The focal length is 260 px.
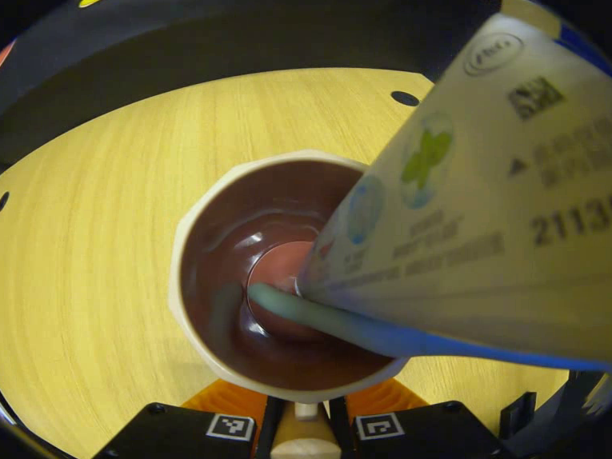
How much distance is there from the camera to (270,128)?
287 mm

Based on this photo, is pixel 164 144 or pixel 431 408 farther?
pixel 164 144

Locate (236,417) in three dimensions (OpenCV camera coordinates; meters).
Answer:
(-0.023, 0.068, 0.059)

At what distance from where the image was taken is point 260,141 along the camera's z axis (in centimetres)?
27.7

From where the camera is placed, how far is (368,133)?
0.955 feet

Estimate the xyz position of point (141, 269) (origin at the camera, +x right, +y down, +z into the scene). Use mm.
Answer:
(-163, 42, 212)

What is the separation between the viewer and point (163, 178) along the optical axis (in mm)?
249

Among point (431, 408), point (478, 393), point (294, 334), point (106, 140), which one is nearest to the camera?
point (431, 408)

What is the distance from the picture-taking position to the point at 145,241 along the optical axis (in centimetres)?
22.2

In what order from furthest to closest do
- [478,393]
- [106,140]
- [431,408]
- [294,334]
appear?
[106,140] → [478,393] → [294,334] → [431,408]

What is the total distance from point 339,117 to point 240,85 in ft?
0.531

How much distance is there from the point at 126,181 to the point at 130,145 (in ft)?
0.225

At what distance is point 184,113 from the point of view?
28.9 cm

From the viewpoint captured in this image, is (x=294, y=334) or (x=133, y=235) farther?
(x=133, y=235)

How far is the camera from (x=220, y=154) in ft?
0.869

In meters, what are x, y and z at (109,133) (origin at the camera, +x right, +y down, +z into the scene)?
(-0.293, -0.171, 0.273)

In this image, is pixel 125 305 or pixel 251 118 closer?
pixel 125 305

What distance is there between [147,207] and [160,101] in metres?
0.217

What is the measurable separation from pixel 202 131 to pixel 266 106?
91mm

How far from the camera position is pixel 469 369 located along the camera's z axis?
0.641ft

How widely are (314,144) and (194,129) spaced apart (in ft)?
0.498

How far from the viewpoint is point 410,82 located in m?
0.349

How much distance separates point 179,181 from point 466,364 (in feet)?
1.251
